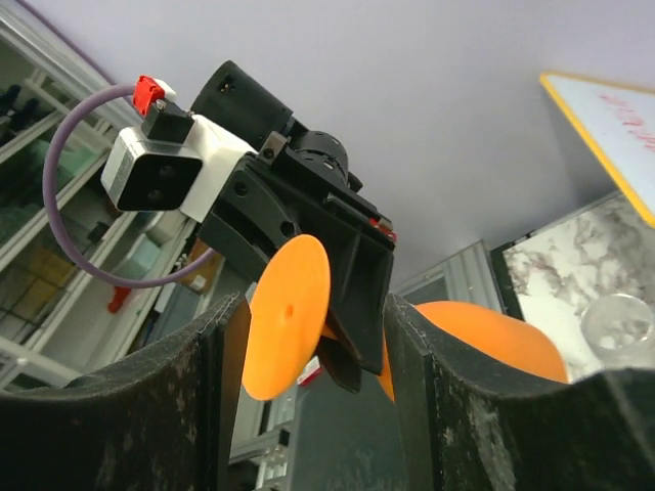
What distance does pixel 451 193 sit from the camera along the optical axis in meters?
0.72

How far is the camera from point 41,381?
1.93 meters

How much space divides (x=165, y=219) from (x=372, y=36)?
223.2cm

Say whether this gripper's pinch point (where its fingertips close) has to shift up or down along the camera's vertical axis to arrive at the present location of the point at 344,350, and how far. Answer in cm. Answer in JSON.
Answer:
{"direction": "down", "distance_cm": 2.8}

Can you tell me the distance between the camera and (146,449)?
63 millimetres

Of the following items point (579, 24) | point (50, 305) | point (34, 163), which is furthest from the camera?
point (34, 163)

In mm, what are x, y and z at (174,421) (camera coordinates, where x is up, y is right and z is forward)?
(-32, -29, 74)

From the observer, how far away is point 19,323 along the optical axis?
5.856 feet

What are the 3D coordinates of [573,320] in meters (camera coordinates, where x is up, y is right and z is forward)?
(-0.104, 0.349, 0.571)

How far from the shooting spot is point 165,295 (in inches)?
88.54

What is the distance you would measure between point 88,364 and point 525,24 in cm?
231.7

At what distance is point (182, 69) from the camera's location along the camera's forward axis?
0.61m

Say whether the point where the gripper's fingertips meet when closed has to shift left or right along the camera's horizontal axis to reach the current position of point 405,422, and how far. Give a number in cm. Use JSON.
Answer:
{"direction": "right", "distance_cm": 2.4}

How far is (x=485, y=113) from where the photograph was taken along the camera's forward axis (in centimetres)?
61.6

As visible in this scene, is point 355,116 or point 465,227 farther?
point 465,227

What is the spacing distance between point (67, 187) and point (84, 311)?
68.5cm

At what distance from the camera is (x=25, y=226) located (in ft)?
6.37

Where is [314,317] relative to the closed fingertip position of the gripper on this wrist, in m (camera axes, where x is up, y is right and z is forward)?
(-0.008, 0.000, 0.008)

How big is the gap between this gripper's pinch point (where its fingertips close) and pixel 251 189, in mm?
83

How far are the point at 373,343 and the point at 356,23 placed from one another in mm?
506

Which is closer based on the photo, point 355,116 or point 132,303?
point 355,116

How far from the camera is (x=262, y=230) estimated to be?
8.27 inches

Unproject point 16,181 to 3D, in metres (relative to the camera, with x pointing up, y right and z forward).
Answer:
(0.348, -1.631, 2.059)

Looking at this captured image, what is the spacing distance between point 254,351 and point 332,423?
642 millimetres

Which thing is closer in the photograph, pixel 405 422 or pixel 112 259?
pixel 405 422

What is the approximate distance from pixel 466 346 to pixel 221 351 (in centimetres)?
6.0

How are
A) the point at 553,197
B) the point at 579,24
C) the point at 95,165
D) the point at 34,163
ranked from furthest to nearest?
the point at 95,165
the point at 34,163
the point at 553,197
the point at 579,24
